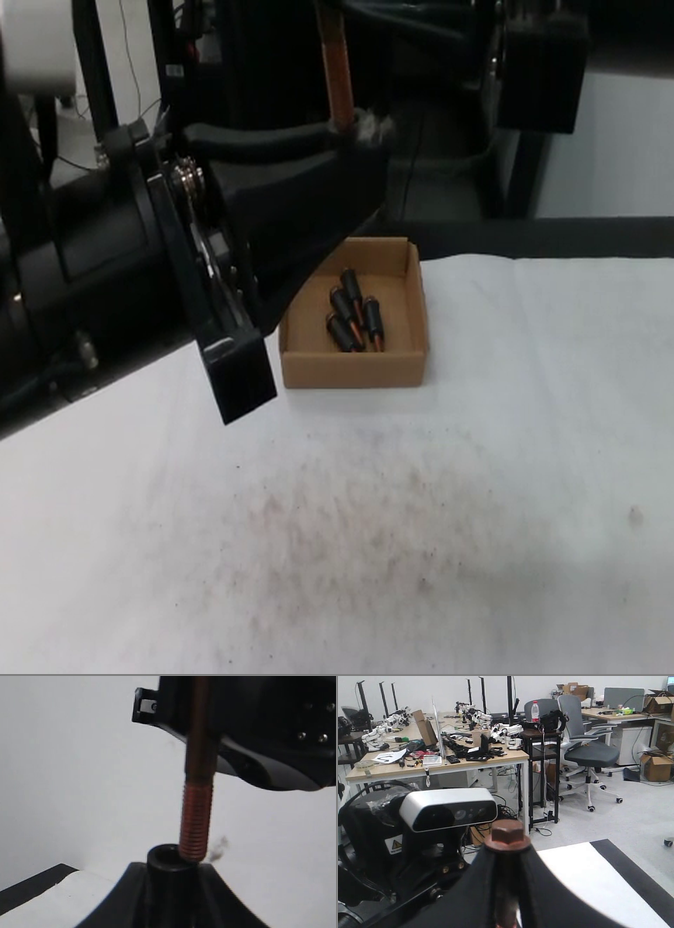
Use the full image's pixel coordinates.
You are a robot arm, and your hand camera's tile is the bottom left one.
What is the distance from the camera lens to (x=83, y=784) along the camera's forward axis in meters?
0.83

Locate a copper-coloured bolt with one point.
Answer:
[195,820]

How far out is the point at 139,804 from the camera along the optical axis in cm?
77.5

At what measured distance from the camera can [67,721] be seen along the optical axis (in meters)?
0.81

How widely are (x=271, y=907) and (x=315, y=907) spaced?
3.39 inches

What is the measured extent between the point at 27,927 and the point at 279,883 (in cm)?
50.8

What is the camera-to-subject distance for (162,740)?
0.71 meters

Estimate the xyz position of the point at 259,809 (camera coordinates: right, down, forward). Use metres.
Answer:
(0.187, 0.014, 0.655)

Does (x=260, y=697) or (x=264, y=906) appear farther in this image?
(x=264, y=906)

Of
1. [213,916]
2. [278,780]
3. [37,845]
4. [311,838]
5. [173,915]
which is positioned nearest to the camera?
[213,916]

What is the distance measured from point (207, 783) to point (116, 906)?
42 millimetres

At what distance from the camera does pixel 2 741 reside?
898mm

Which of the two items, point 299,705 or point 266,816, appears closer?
point 299,705

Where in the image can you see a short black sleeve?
(170, 908)

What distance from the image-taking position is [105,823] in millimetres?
827

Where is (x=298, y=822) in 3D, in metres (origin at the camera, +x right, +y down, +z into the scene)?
(0.255, 0.040, 0.633)

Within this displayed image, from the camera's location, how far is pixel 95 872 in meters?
0.87

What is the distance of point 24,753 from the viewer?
878 millimetres

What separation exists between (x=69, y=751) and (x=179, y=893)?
2.563 feet
